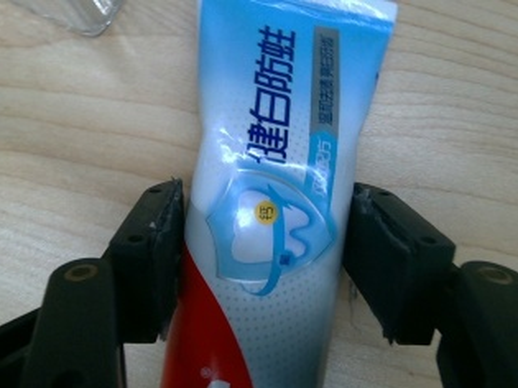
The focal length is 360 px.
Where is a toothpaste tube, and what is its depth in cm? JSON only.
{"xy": [293, 53], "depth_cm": 9.7}
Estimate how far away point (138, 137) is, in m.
0.109
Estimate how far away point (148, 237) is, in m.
0.067
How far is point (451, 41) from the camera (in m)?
0.113
